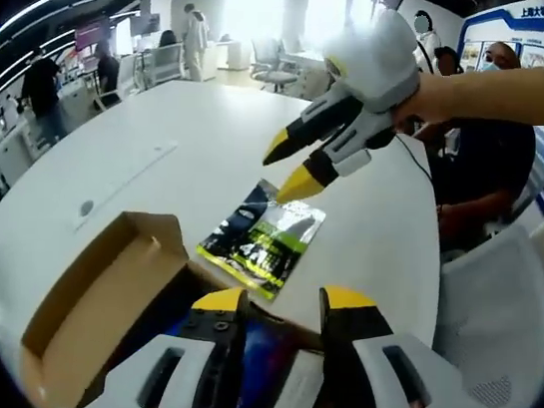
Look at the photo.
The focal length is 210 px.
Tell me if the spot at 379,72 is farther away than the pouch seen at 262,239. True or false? False
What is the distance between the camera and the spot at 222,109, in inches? Roughly 22.8 in.
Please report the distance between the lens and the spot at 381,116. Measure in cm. Approximately 14.7 cm.
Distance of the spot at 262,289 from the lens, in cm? Approximately 23.4 cm.
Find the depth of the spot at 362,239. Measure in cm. 28.6 cm from the camera.
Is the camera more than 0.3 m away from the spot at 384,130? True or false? False
